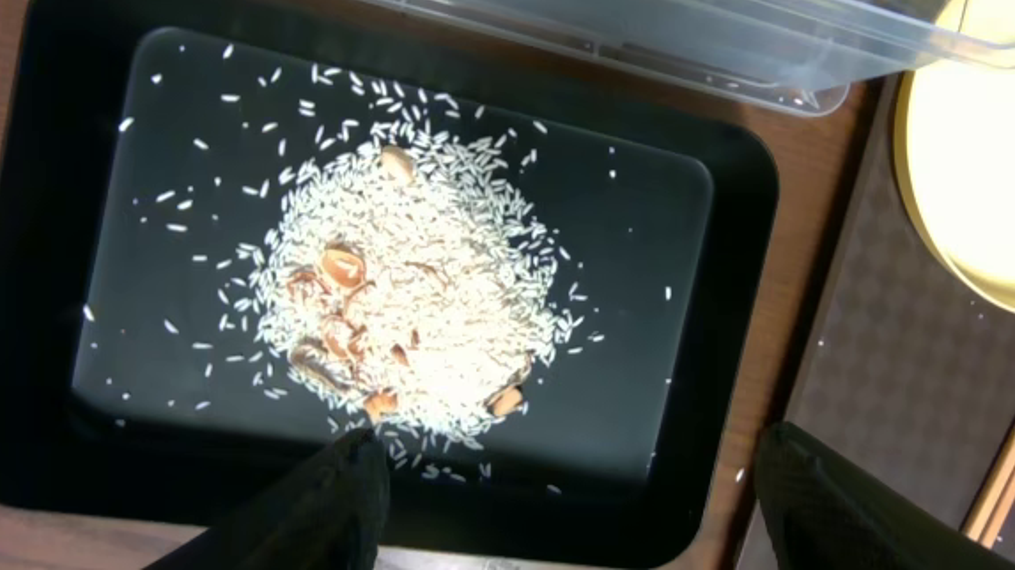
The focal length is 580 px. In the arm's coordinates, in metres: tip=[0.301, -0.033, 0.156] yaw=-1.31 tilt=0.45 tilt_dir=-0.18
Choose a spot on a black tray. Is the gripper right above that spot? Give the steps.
Black tray: at (162, 469)
Going straight down, the gripper lands at: (488, 309)
Gap right in the picture ≈ -0.130 m
Gap up in the picture ≈ -0.061 m
Picture right, in the arm's axes = (cos(yaw), sin(yaw)) = (cos(-1.31), sin(-1.31)) = (0.258, -0.966)
Picture up, in the arm's axes = (-sin(yaw), cos(yaw)) = (0.966, 0.258)
Move = gap right * picture right + gap up * picture up = -0.130 * (0.258, -0.966) + (-0.061) * (0.966, 0.258) = (-0.092, 0.110) m
Target = tip + move = (0.301, -0.033) + (-0.092, 0.110) = (0.209, 0.077) m
Distance to move = sqrt((-0.092)^2 + 0.110^2) = 0.143 m
Lined up (within 0.02 m)? 0.143 >= 0.02, so no
